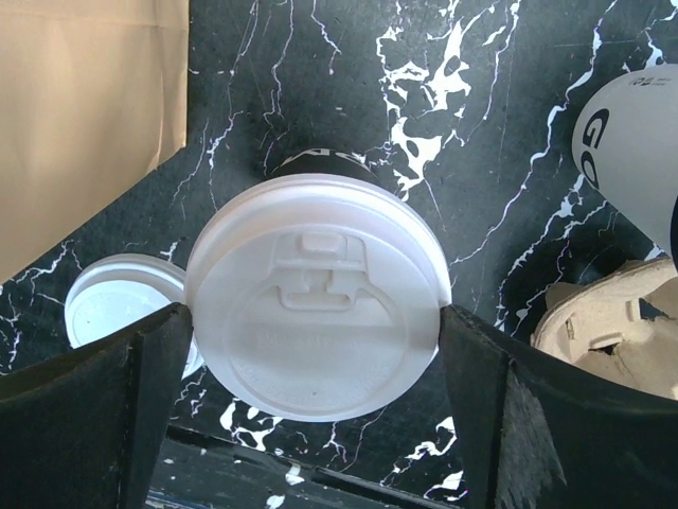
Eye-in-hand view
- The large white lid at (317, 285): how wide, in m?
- Close to 0.080 m.
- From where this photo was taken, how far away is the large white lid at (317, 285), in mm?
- That's 138 mm.
